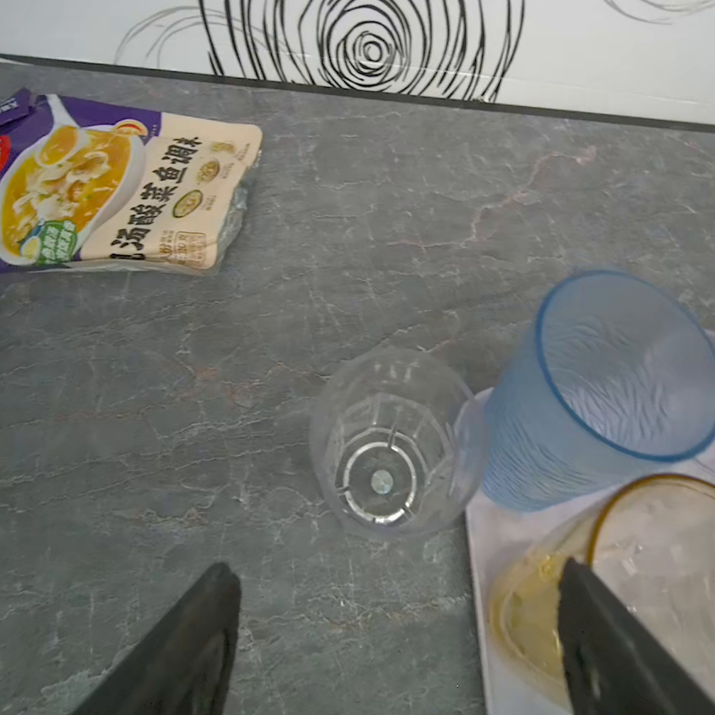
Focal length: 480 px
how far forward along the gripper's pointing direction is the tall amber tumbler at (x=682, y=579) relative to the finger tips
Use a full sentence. Moving straight along its axis, the tool tip reaches the level of the tall amber tumbler at (x=682, y=579) after 0.047 m.
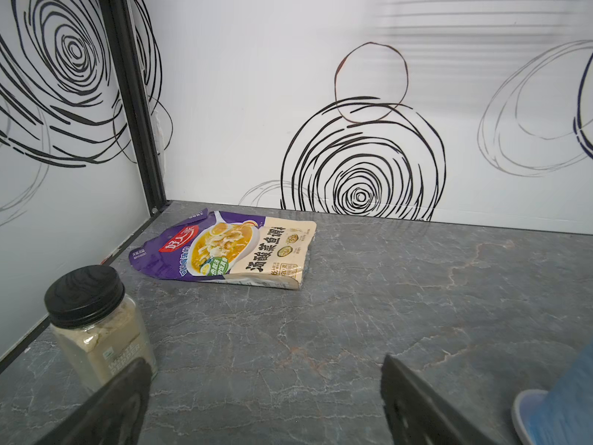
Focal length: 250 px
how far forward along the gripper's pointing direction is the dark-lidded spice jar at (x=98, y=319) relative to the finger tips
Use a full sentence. Moving straight along its axis, the tool tip reaches the level of the dark-lidded spice jar at (x=98, y=319) after 0.054 m.
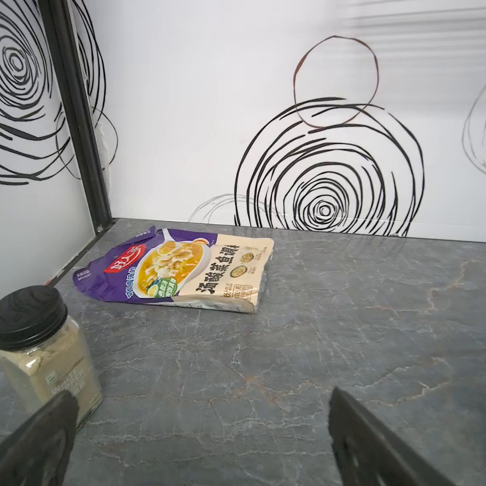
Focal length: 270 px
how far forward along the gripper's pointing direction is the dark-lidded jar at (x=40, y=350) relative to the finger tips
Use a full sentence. Moving straight along its axis, the tool tip reaches the level of the dark-lidded jar at (x=40, y=350) after 0.061 m.
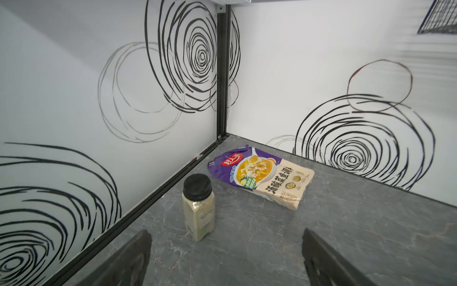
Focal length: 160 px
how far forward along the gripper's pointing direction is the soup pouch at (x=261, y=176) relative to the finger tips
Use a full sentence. Moving straight along its axis, the tool tip reaches the level of the soup pouch at (x=261, y=176) after 0.248 m.
